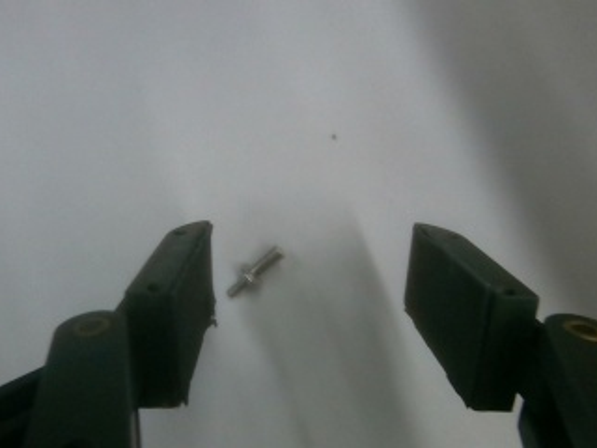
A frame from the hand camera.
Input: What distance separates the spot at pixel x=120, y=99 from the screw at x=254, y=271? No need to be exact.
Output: Approximately 0.07 m.
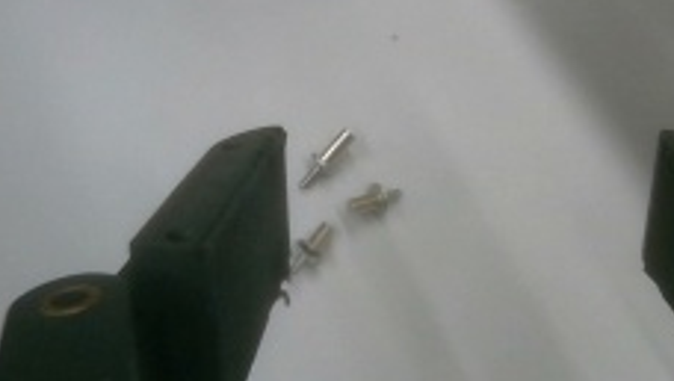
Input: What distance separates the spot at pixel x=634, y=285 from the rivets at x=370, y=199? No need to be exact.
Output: Approximately 0.08 m.
